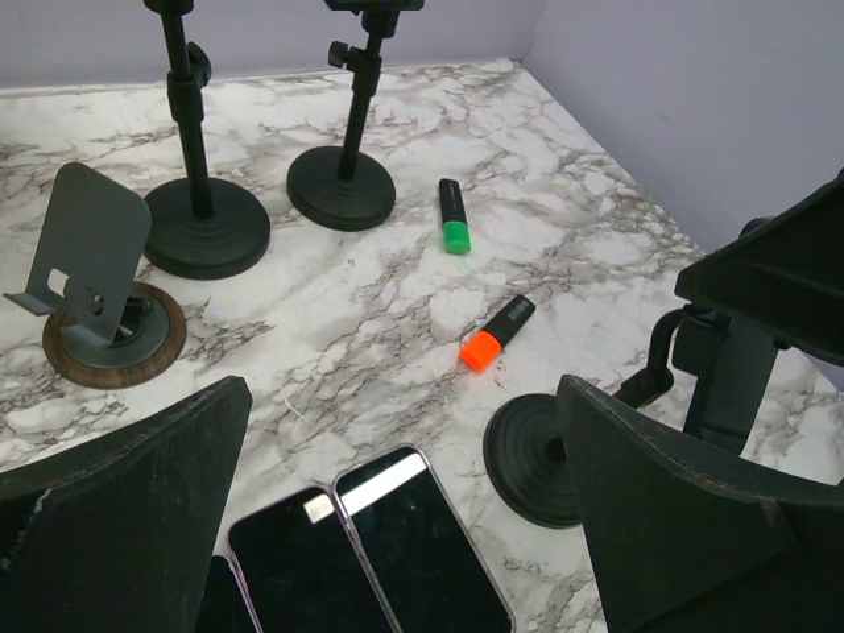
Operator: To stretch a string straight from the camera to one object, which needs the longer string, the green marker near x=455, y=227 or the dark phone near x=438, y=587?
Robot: the green marker
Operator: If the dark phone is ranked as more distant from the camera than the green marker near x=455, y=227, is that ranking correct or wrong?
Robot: wrong
